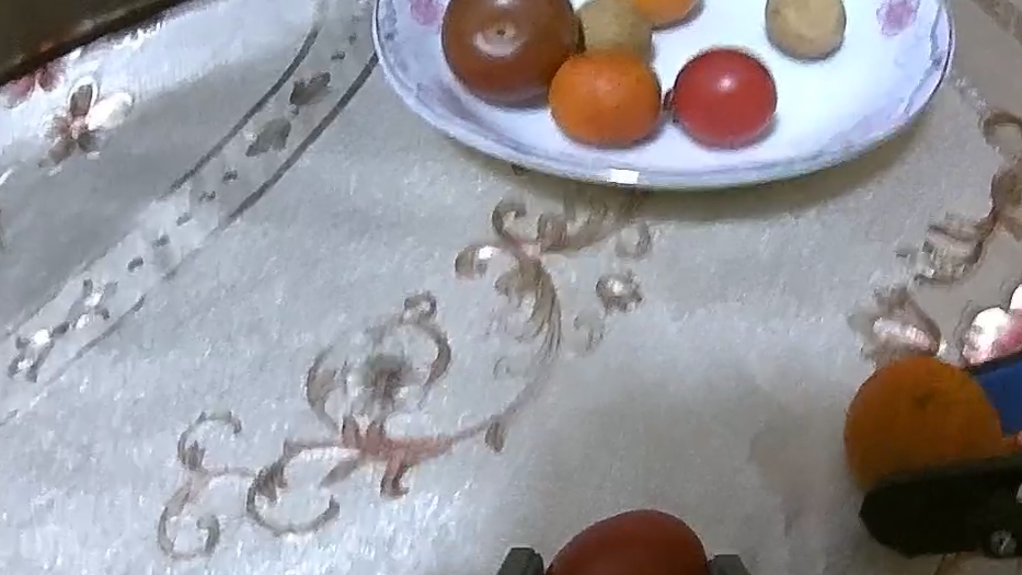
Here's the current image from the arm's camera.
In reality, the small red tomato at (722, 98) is 0.029 m wide.
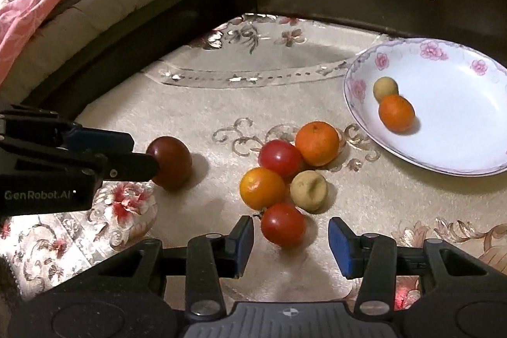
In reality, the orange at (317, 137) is 0.032 m wide.
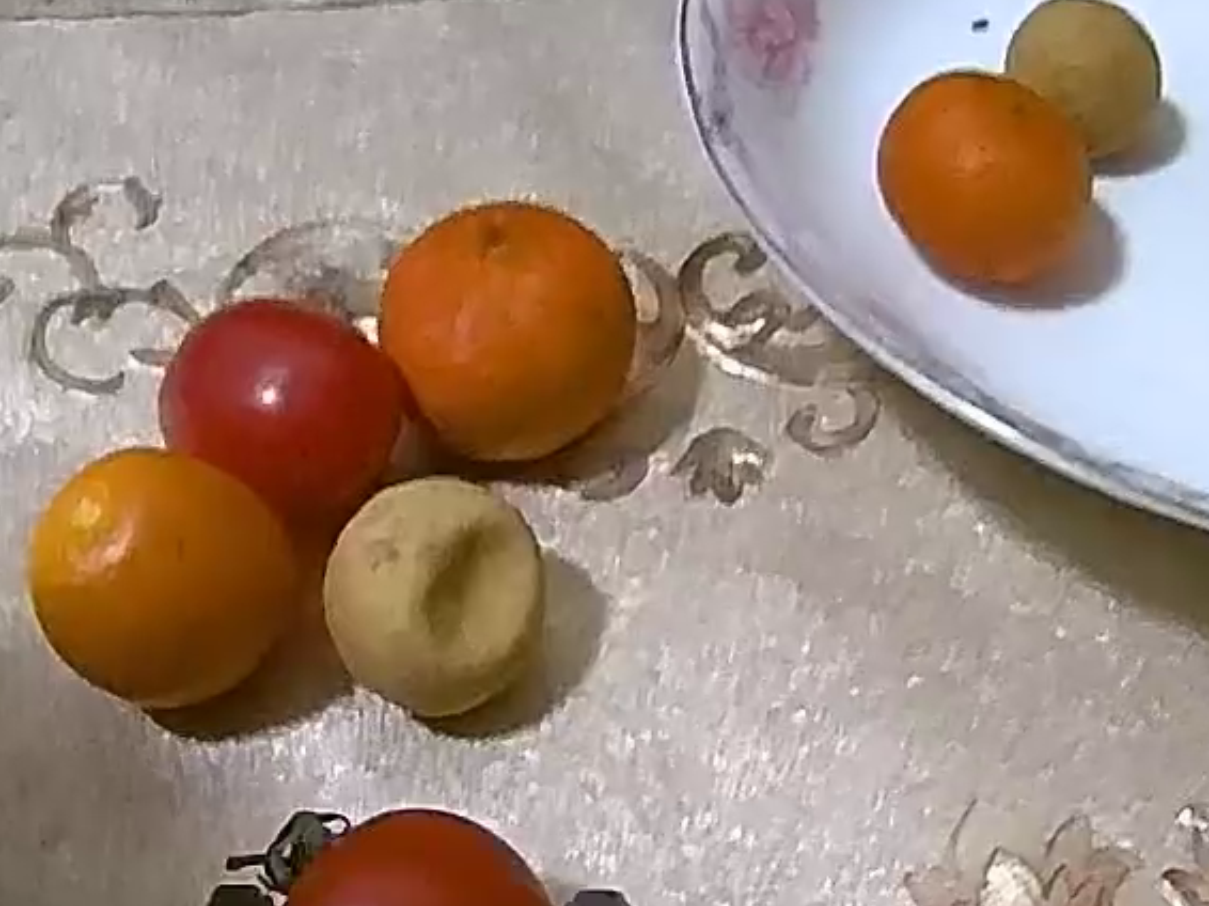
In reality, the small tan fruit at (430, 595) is 0.027 m wide.
